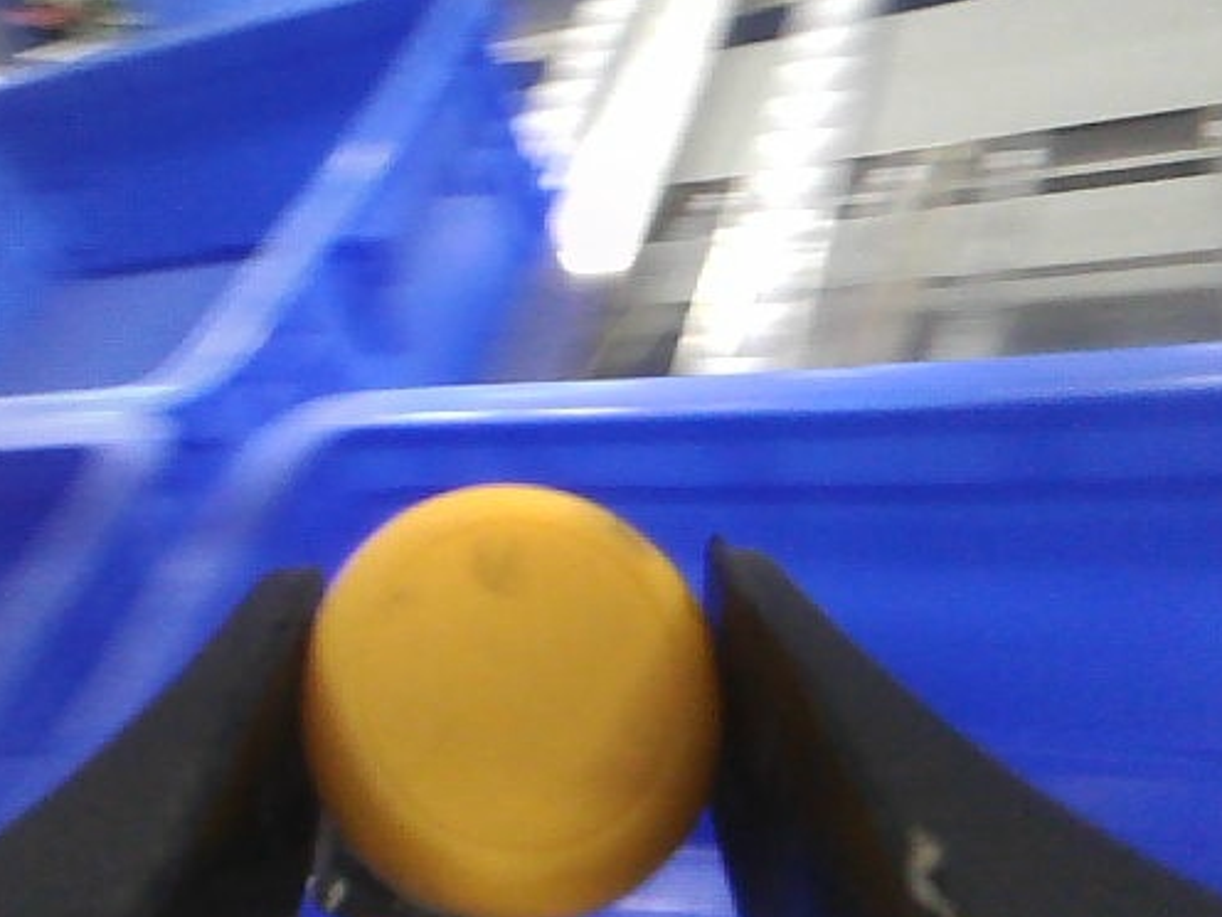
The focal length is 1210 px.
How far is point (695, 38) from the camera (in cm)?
80.7
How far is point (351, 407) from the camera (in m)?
0.370
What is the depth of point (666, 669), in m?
0.106
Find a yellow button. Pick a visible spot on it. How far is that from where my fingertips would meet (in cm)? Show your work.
Where the fingertips would meet: at (521, 652), depth ≈ 11.7 cm
Yellow button: at (511, 674), depth ≈ 10.4 cm
Ahead = object depth - fingertip depth = 10.4 - 11.7 = -1.3 cm
Right of the fingertips ≈ -0.1 cm
Down from the fingertips ≈ -0.2 cm
Total distance = √(ahead² + right² + down²) = √((-1.3)² + (-0.1)² + (-0.2)²) = 1.3 cm
